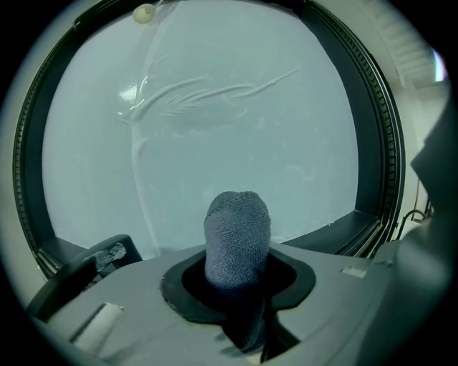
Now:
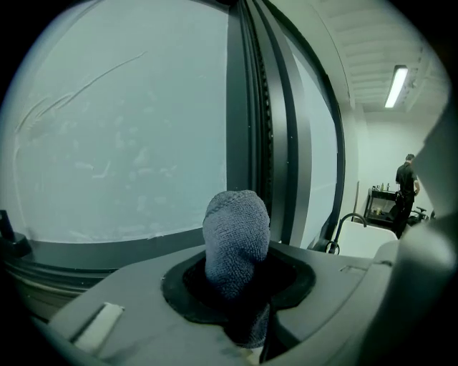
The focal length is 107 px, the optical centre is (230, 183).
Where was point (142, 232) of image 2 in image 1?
[323, 223]
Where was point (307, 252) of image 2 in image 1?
on the gripper
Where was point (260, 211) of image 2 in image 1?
on the gripper
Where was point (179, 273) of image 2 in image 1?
on the gripper
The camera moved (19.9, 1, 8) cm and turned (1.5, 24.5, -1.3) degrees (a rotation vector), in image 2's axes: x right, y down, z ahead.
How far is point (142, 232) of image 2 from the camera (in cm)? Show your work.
In image 1: (323, 223)
Lens distortion: too large to triangulate
Depth ≈ 11.3 cm
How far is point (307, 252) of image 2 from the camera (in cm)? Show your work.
In image 1: it moves with the camera, so can't triangulate
Depth ≈ 5.7 cm
